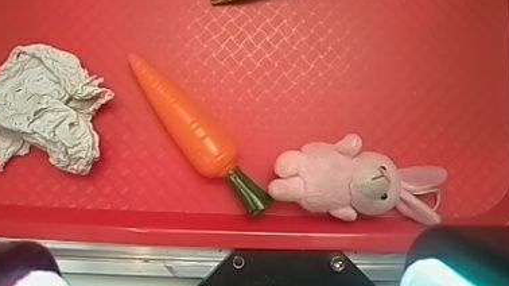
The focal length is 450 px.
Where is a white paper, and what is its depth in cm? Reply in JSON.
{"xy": [46, 108], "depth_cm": 27.2}
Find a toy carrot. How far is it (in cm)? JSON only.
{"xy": [190, 124], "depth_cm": 27.0}
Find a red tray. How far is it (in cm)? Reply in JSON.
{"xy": [431, 88], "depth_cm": 28.6}
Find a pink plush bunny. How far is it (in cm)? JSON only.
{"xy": [350, 180], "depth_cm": 25.9}
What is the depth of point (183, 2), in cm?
29.7
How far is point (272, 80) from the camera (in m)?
0.290
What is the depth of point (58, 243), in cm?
28.1
